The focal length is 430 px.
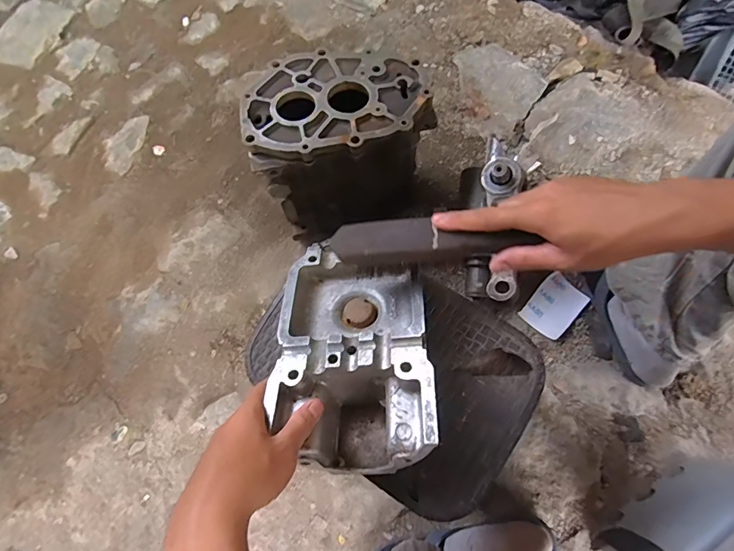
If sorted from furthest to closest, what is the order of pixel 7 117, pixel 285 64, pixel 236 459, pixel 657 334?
pixel 7 117 > pixel 285 64 > pixel 657 334 > pixel 236 459

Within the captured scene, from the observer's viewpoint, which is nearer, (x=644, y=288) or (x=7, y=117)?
(x=644, y=288)

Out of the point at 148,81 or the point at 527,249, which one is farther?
the point at 148,81

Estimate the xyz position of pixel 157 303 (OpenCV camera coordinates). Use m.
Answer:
(-0.388, 0.051, 0.789)

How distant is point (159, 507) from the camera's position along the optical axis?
27.01 inches

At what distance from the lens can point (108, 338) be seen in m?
0.78

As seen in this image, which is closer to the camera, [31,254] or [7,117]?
[31,254]

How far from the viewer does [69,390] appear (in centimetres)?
75.7

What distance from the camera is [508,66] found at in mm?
845

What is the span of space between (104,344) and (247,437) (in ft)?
2.03

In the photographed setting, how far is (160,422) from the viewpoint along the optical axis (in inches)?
28.70

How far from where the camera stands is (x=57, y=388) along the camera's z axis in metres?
0.76

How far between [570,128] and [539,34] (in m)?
0.28

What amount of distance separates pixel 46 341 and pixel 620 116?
1146 millimetres

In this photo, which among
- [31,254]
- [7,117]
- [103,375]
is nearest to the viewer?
[103,375]

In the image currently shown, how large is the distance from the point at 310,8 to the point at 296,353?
908mm

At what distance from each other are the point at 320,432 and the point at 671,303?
0.44 meters

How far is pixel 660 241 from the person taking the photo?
0.29m

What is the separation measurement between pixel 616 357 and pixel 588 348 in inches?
1.60

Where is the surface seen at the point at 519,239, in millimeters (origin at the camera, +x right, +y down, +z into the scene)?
(124, -29, 348)

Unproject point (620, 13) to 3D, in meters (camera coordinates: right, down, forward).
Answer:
(0.548, -0.567, 0.922)

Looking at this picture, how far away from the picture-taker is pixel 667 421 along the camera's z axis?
62.5 centimetres

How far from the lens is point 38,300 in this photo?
0.81 m
